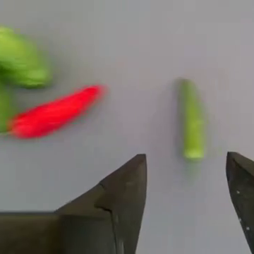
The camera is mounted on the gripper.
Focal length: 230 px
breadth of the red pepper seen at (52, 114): 1.5 centimetres
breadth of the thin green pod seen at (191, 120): 1.5 centimetres
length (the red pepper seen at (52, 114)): 5.7 centimetres
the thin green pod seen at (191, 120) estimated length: 5.6 centimetres
